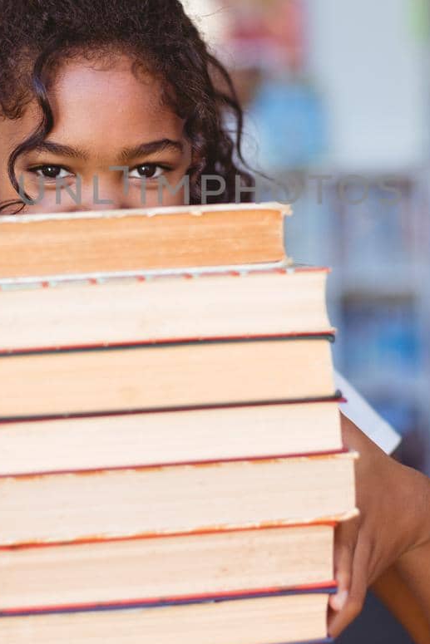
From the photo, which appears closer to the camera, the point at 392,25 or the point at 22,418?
the point at 22,418

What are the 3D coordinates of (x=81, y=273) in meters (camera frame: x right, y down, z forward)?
(-0.08, -0.03, 0.85)

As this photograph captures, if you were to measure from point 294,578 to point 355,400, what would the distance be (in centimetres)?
42

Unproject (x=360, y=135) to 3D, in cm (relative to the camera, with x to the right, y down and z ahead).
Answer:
(58, -74, 546)

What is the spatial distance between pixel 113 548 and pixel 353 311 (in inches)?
178

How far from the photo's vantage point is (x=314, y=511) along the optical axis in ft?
2.81

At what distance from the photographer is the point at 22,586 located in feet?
2.75

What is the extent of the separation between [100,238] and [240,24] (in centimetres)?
469

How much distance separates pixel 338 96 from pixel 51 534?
478cm

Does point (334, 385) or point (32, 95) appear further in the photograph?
point (32, 95)

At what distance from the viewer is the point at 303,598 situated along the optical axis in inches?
34.8

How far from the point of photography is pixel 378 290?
5.41 meters

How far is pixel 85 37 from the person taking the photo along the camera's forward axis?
43.7 inches

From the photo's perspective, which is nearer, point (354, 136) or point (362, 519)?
point (362, 519)

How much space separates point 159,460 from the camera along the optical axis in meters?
0.83

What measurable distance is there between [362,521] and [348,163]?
14.5ft

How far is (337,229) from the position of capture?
17.3 ft

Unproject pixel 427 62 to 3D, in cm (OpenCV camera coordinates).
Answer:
(79, -96, 509)

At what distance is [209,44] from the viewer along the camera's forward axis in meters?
1.44

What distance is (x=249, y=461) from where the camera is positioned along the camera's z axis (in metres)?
0.84

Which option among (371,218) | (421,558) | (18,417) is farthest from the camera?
(371,218)

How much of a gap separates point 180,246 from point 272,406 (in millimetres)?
114

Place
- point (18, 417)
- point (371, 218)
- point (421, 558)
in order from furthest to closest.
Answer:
point (371, 218) → point (421, 558) → point (18, 417)
